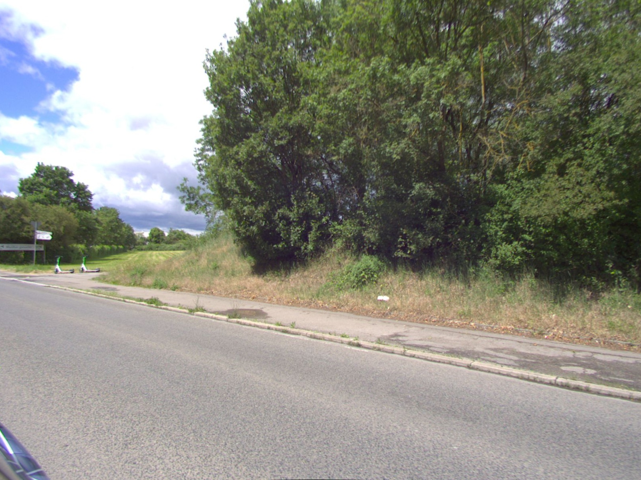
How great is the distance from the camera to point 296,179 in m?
14.8

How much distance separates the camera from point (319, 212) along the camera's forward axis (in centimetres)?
1289

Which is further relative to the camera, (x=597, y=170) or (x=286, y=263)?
(x=286, y=263)

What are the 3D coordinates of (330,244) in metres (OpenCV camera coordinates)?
(0.32, 0.14, 13.21)

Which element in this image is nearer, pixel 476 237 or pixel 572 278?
pixel 572 278

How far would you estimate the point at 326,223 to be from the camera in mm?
12972

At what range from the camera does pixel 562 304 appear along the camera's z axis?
24.7ft

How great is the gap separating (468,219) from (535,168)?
2.09 meters

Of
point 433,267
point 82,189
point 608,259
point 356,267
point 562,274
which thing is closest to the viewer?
point 608,259

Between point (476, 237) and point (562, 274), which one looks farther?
point (476, 237)

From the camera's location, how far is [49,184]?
61803mm

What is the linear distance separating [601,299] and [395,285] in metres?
4.33

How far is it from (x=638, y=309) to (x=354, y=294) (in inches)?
228

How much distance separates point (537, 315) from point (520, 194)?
2.88 m

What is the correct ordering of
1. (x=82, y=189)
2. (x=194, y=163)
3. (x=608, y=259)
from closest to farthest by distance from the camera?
(x=608, y=259)
(x=194, y=163)
(x=82, y=189)

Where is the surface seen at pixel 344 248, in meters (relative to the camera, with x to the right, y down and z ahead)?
(0.75, 0.27, 12.66)

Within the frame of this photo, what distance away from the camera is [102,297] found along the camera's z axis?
44.2 feet

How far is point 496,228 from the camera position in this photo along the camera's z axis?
359 inches

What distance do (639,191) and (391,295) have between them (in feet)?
17.6

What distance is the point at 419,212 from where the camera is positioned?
10.7 m

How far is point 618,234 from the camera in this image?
7674 millimetres

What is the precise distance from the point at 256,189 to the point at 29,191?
63267 mm

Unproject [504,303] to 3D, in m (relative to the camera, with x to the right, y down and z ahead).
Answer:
(3.74, 1.25, 8.15)
